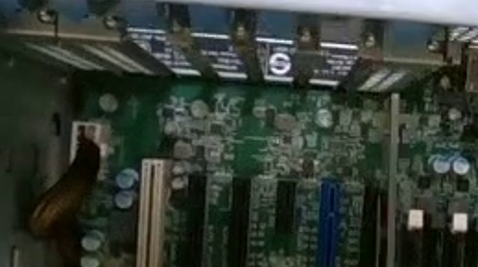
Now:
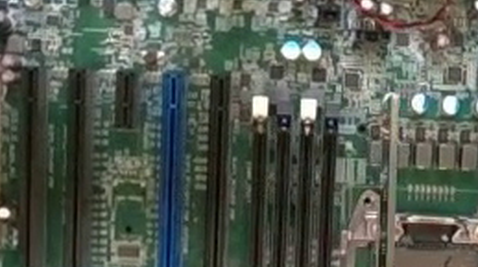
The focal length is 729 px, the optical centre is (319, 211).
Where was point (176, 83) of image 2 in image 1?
[334, 193]
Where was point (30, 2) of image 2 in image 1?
[196, 112]
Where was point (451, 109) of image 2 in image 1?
out of view
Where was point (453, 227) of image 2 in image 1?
out of view
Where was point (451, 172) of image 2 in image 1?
out of view
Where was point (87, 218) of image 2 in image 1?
out of view
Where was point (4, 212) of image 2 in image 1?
out of view
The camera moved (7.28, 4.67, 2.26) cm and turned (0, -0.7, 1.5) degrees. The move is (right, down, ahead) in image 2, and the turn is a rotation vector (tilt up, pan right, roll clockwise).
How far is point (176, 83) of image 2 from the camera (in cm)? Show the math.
In image 1: (334, 193)
Lens distortion: small
Without the rotation = (334, 193) rotated by (0, 0.7, -1.5) degrees = (342, 192)
Shift in x = 342 - 176 = 166 px
Pixels from centre = 342 - 319 = 23 px
Depth = (focal length × move right - pixels from centre × move ahead) / shift = (729 × 7.28 - 23 × 2.26) / 166 = (5307.12 - 51.98) / 166 = 5255.14 / 166 = 31.7 cm
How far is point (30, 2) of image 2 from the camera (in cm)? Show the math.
In image 1: (196, 112)
Lens distortion: small
Without the rotation = (196, 112) rotated by (0, 0.7, -1.5) degrees = (203, 115)
Shift in x = 203 - 30 = 173 px
Pixels from centre = 203 - 319 = -116 px
Depth = (focal length × move right - pixels from centre × move ahead) / shift = (729 × 7.28 - (-116) × 2.26) / 173 = (5307.12 - (-262.16)) / 173 = 5569.28 / 173 = 32.2 cm
